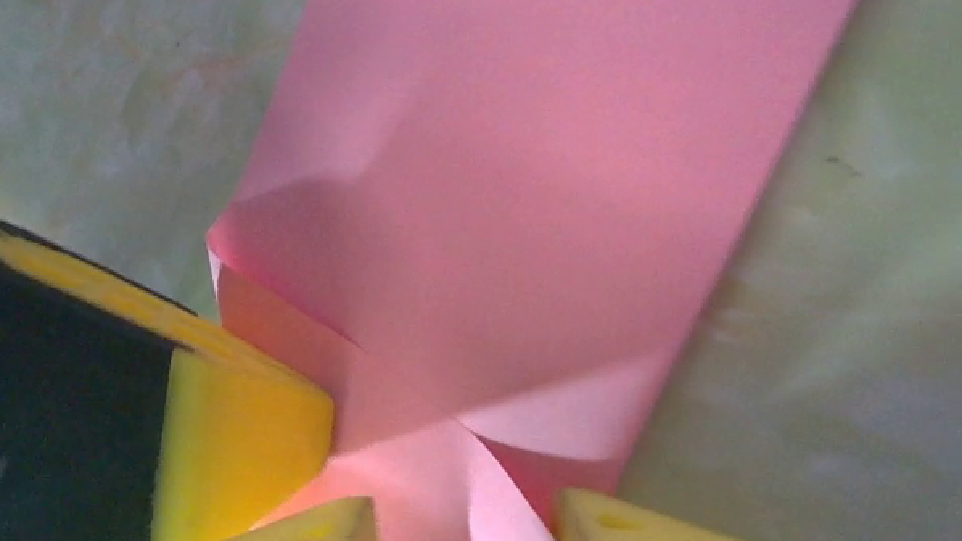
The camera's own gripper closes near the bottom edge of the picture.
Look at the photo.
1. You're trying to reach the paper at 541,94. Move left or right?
right
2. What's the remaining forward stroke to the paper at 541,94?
4.2 cm
